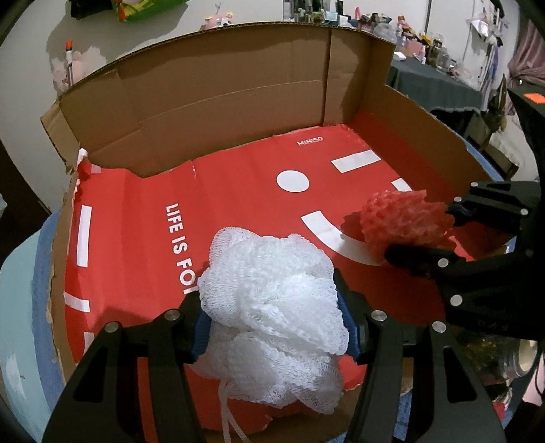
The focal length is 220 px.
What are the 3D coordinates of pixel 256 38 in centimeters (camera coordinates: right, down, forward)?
(-1.5, -16.5, 14.3)

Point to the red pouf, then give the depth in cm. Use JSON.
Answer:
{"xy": [405, 222], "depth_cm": 12.6}

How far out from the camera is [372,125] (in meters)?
0.243

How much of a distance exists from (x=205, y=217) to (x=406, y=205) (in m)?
0.159

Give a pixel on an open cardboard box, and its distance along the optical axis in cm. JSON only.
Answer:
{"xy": [241, 81], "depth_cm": 17.5}

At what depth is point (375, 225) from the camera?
0.463 ft

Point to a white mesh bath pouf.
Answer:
[276,302]

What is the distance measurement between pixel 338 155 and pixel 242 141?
0.362 ft

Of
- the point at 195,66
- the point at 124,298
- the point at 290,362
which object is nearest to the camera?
the point at 290,362

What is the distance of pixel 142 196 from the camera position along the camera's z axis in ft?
0.624

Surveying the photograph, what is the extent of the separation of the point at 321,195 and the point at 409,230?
91 millimetres

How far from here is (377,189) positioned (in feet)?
0.662

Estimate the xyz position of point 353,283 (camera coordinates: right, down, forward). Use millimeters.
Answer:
(59, 45, 146)

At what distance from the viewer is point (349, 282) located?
0.146 meters

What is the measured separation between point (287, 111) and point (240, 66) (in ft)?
0.262

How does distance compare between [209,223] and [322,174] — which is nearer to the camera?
[209,223]

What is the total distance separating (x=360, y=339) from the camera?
0.063m

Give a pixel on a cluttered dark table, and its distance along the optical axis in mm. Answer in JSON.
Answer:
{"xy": [437, 85], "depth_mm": 575}

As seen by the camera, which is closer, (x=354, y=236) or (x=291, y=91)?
(x=354, y=236)

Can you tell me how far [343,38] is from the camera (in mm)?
164

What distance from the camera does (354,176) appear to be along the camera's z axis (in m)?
0.212
